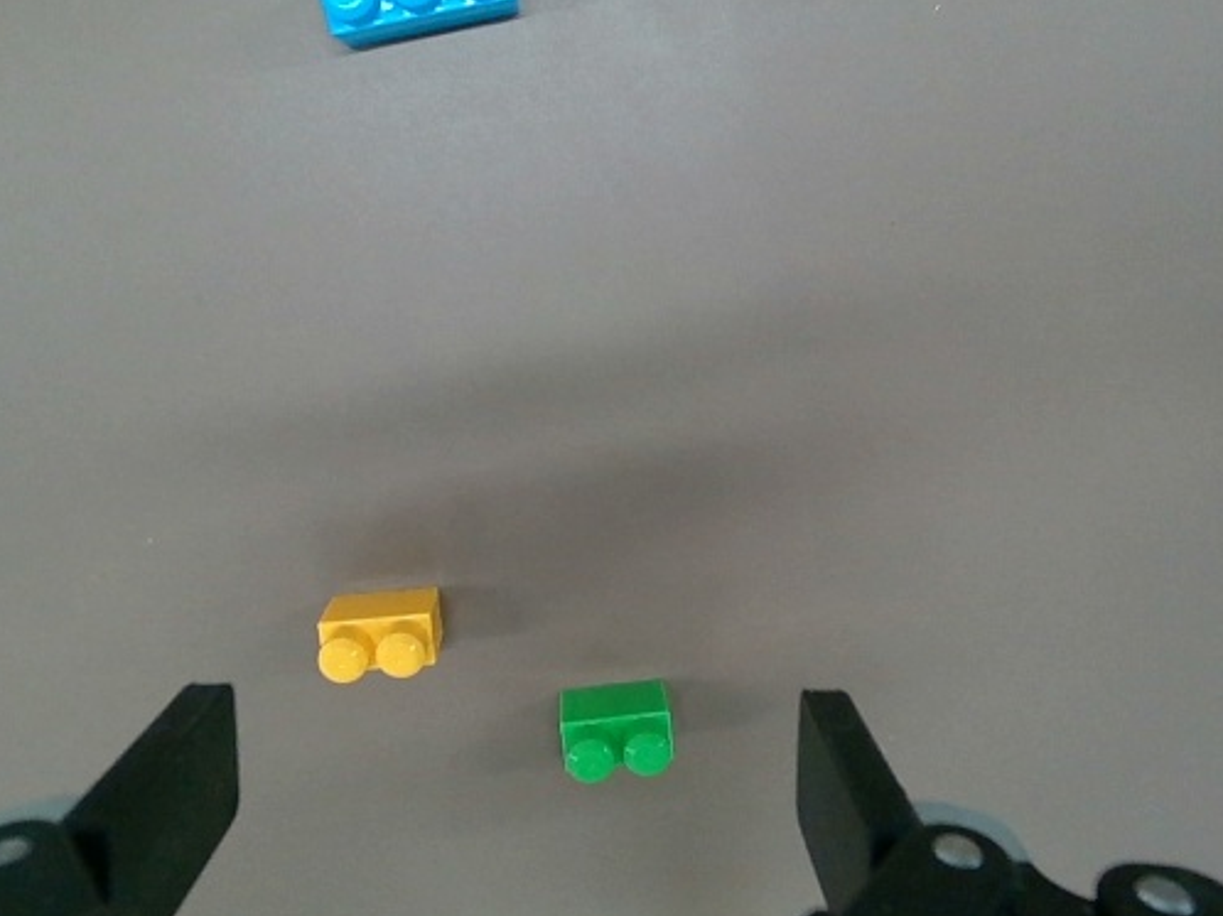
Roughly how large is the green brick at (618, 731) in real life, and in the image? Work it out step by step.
Physical span ≈ 6.3 cm
Opposite edges: (561, 738), (670, 725)
Apparent span = √((670 − 561)² + (738 − 725)²) = 110 px
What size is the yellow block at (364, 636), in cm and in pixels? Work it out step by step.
Physical span ≈ 6.5 cm
Opposite edges: (320, 640), (440, 630)
Apparent span = √((440 − 320)² + (640 − 630)²) = 120 px
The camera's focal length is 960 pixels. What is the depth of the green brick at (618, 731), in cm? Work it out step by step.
Depth = focal length × physical span ÷ apparent span = 960 × 6.3 ÷ 110 = 55.0 cm
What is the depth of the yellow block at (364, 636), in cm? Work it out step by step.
Depth = focal length × physical span ÷ apparent span = 960 × 6.5 ÷ 120 = 52.0 cm
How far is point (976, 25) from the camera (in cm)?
51.8
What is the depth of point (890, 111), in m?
0.524
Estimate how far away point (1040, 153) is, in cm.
53.1
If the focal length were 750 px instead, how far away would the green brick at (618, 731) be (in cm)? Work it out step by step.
Depth = focal length × physical span ÷ apparent span = 750 × 6.3 ÷ 110 = 43.0 cm
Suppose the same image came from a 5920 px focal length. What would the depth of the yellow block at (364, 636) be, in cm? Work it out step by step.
Depth = focal length × physical span ÷ apparent span = 5920 × 6.5 ÷ 120 = 320.7 cm
